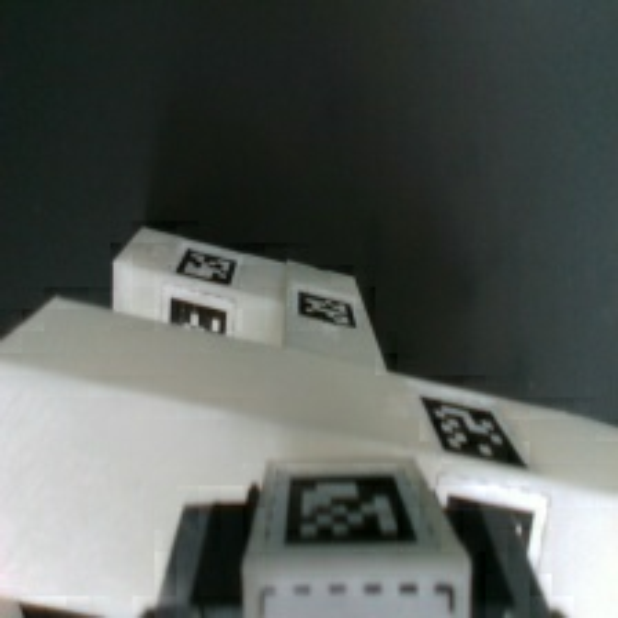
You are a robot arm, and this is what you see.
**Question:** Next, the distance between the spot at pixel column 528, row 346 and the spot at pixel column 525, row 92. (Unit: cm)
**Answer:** Measured in 3D, the distance from the spot at pixel column 528, row 346 to the spot at pixel column 525, row 92 is 6.3 cm.

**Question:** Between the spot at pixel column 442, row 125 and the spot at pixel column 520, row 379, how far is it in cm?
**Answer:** The spot at pixel column 442, row 125 lies at a distance from the spot at pixel column 520, row 379 of about 7.6 cm.

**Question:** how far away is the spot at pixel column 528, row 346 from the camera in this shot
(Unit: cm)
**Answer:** The camera sees the spot at pixel column 528, row 346 at a depth of 19.9 cm.

